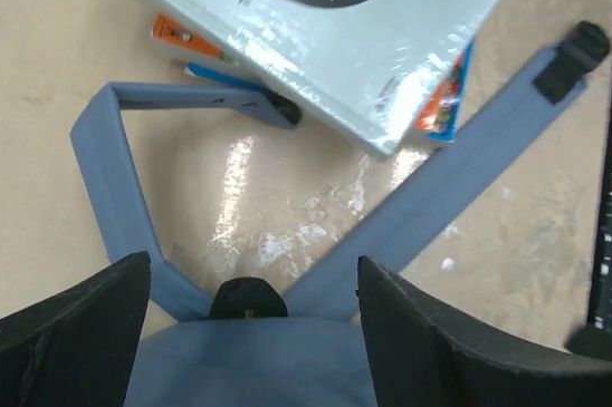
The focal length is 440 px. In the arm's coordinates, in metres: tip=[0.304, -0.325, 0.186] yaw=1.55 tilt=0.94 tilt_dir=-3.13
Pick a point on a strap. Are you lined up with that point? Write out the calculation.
Strap: pixel (411, 216)
Going straight down, the gripper lands at: (274, 250)
Gap right in the image ≈ 0.102 m
Gap up in the image ≈ 0.025 m
Image right, in the arm's axes = (cos(yaw), sin(yaw)) = (cos(1.55), sin(1.55)) = (0.021, 1.000)
Image up, in the arm's axes = (-sin(yaw), cos(yaw)) = (-1.000, 0.021)
Move = gap right * image right + gap up * image up = 0.102 * (0.021, 1.000) + 0.025 * (-1.000, 0.021) = (-0.023, 0.103) m
Goal = tip + move = (0.304, -0.325) + (-0.023, 0.103) = (0.281, -0.222) m
Distance to move = sqrt((-0.023)^2 + 0.103^2) = 0.106 m
Lined up (within 0.02 m)? 0.106 >= 0.02, so no
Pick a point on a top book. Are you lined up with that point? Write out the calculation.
Top book: pixel (352, 18)
Going straight down, the gripper lands at: (274, 250)
Gap right in the image ≈ 0.048 m
Gap up in the image ≈ 0.132 m
Image right, in the arm's axes = (cos(yaw), sin(yaw)) = (cos(1.55), sin(1.55)) = (0.021, 1.000)
Image up, in the arm's axes = (-sin(yaw), cos(yaw)) = (-1.000, 0.021)
Move = gap right * image right + gap up * image up = 0.048 * (0.021, 1.000) + 0.132 * (-1.000, 0.021) = (-0.131, 0.051) m
Goal = tip + move = (0.304, -0.325) + (-0.131, 0.051) = (0.173, -0.274) m
Distance to move = sqrt((-0.131)^2 + 0.051^2) = 0.141 m
Lined up (within 0.02 m)? 0.141 >= 0.02, so no
